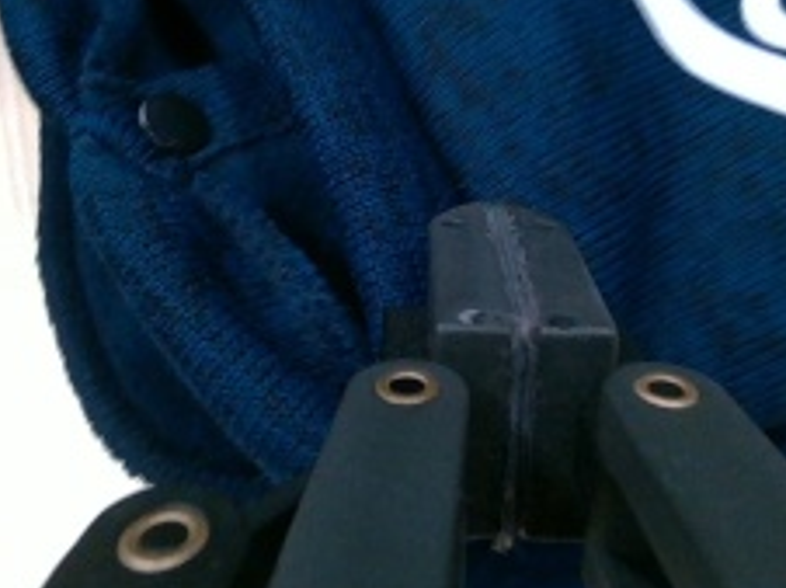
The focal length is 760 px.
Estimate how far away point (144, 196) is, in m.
0.108
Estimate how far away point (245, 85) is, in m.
0.122
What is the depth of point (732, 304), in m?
0.108
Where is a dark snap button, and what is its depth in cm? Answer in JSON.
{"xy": [172, 116], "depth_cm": 11.5}
